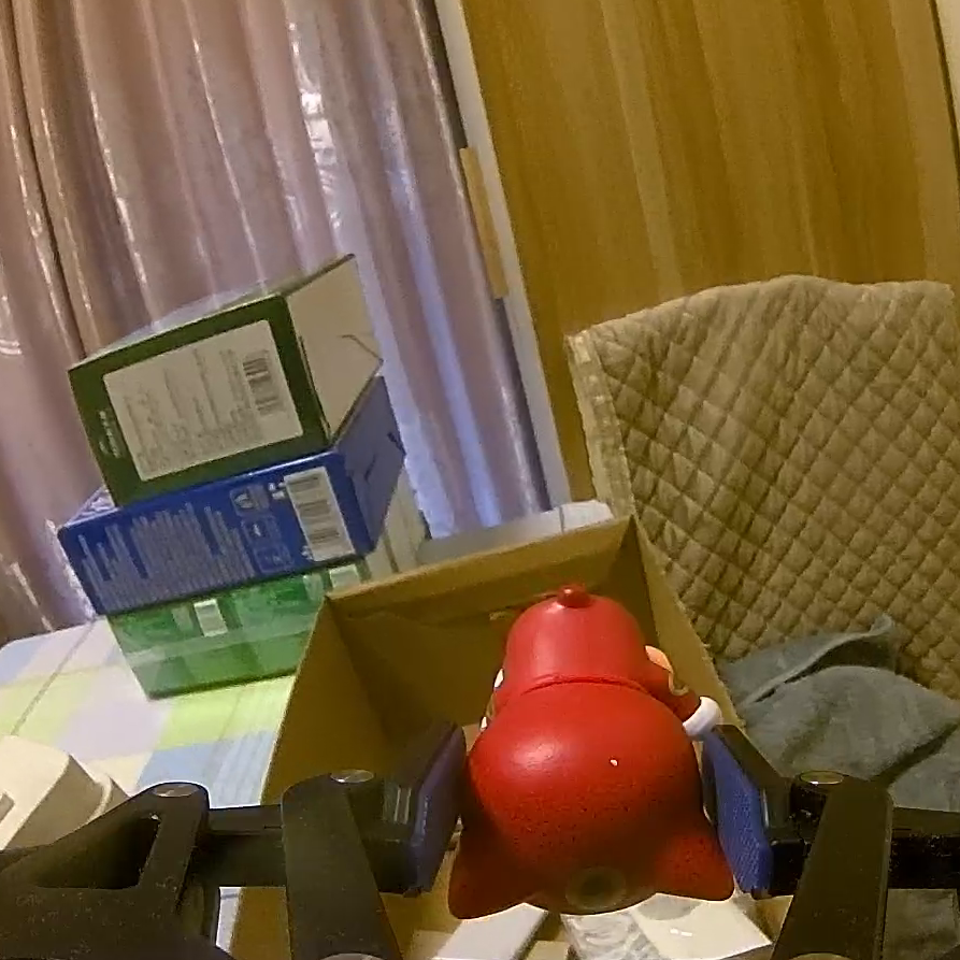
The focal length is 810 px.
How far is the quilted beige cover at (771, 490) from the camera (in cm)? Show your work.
Real span ≈ 37.7 cm
Edge pixels: (767, 282), (774, 641)
Apparent span = √((774 - 767)² + (641 - 282)²) = 359 px
Depth = focal length × real span / apparent span = 810 × 37.7 / 359 = 85.1 cm
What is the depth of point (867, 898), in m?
0.068
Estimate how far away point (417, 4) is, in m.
1.253
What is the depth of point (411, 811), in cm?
10.2
